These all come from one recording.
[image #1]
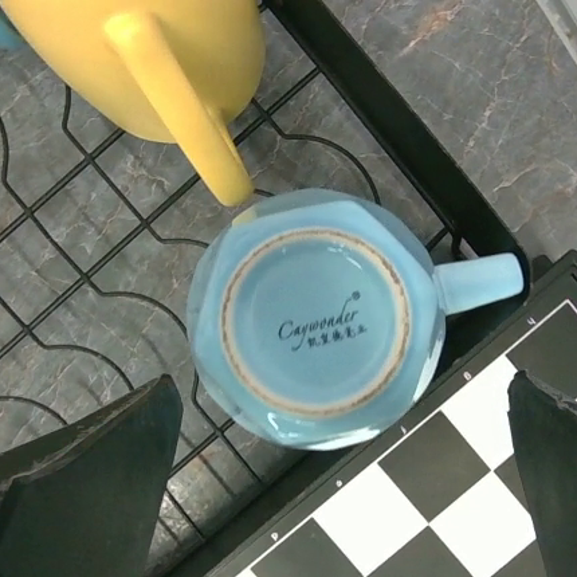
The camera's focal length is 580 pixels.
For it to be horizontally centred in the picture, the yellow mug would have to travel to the right.
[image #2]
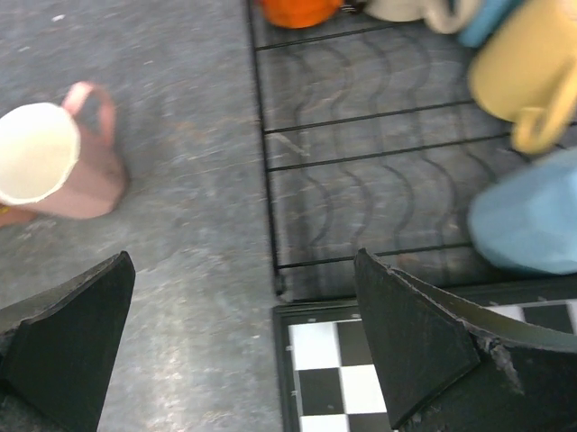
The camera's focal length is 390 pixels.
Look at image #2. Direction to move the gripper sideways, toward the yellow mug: right.
